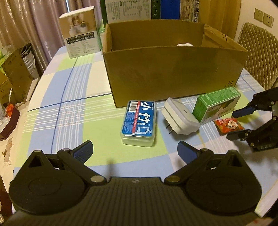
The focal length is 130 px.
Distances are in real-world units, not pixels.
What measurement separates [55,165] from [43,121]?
0.817 ft

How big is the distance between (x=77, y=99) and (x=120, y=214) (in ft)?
1.005

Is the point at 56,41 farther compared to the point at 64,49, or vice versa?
the point at 56,41

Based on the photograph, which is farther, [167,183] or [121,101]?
[121,101]

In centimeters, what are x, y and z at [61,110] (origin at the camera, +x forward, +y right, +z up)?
(28.2, -18.4, -0.1)

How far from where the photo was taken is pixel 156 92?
25.9 centimetres

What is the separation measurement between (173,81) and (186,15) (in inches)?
16.66

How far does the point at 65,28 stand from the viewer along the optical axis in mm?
351

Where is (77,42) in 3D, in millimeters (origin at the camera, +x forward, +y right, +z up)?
(406, -221, 259)

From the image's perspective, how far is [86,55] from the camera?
0.460 meters

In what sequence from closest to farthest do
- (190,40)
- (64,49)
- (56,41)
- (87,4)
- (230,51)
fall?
1. (230,51)
2. (190,40)
3. (64,49)
4. (87,4)
5. (56,41)

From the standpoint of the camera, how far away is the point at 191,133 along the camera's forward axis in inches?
8.93

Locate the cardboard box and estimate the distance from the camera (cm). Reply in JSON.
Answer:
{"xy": [173, 76], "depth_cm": 23.3}

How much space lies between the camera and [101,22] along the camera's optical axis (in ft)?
1.314

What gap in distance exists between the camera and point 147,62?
0.201 m

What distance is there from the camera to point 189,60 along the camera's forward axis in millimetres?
206

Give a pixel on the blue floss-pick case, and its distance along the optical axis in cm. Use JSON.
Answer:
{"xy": [139, 121], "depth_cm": 21.5}

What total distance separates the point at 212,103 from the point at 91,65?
14.94 inches

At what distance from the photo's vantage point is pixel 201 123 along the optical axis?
23.0 centimetres
